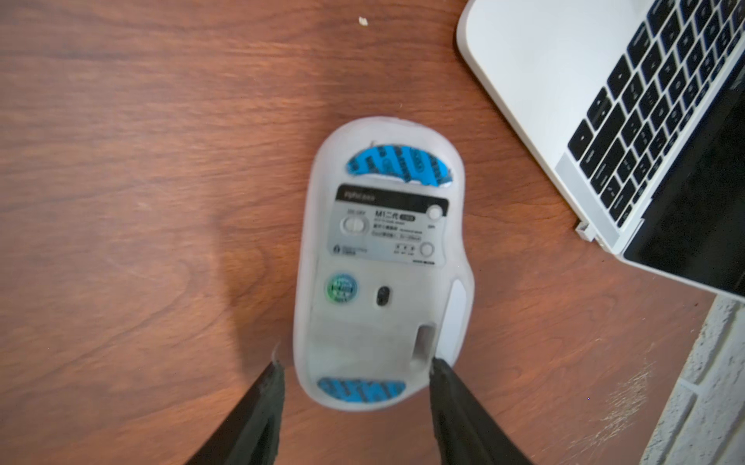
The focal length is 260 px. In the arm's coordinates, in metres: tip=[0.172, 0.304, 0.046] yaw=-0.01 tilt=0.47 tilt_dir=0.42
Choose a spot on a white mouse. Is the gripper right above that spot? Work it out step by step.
White mouse: at (382, 274)
Where the gripper would land: (354, 362)
Gap right in the image ≈ 0.010 m
Gap up in the image ≈ 0.034 m
Image right, in the arm's axes = (cos(yaw), sin(yaw)) = (cos(-0.01), sin(-0.01)) = (1.000, -0.010)
Image up, in the arm's axes = (-sin(yaw), cos(yaw)) = (0.010, 1.000)
Move = gap right × image right + gap up × image up = 0.010 × (1.000, -0.010) + 0.034 × (0.010, 1.000) = (0.010, 0.034) m
Target = tip + move = (0.172, 0.304) + (0.010, 0.034) = (0.182, 0.338) m
Length of the move = √(0.010² + 0.034²) = 0.035 m
Lined up (within 0.02 m)? 0.035 ≥ 0.02, so no
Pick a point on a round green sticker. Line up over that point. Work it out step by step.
Round green sticker: at (342, 288)
Where the gripper would land: (354, 362)
Gap right in the image ≈ -0.004 m
Gap up in the image ≈ 0.029 m
Image right, in the arm's axes = (cos(yaw), sin(yaw)) = (cos(-0.01), sin(-0.01)) = (1.000, -0.010)
Image up, in the arm's axes = (-sin(yaw), cos(yaw)) = (0.010, 1.000)
Move = gap right × image right + gap up × image up = -0.004 × (1.000, -0.010) + 0.029 × (0.010, 1.000) = (-0.004, 0.029) m
Target = tip + move = (0.172, 0.304) + (-0.004, 0.029) = (0.168, 0.333) m
Length of the move = √((-0.004)² + 0.029²) = 0.029 m
Lined up to begin with (within 0.02 m)? 0.029 ≥ 0.02, so no
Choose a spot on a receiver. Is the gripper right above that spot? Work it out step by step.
Receiver: at (584, 231)
Where the gripper would land: (354, 362)
Gap right in the image ≈ 0.185 m
Gap up in the image ≈ 0.024 m
Image right, in the arm's axes = (cos(yaw), sin(yaw)) = (cos(-0.01), sin(-0.01)) = (1.000, -0.010)
Image up, in the arm's axes = (-sin(yaw), cos(yaw)) = (0.010, 1.000)
Move = gap right × image right + gap up × image up = 0.185 × (1.000, -0.010) + 0.024 × (0.010, 1.000) = (0.185, 0.022) m
Target = tip + move = (0.172, 0.304) + (0.185, 0.022) = (0.357, 0.326) m
Length of the move = √(0.185² + 0.022²) = 0.186 m
Lined up (within 0.02 m)? 0.186 ≥ 0.02, so no
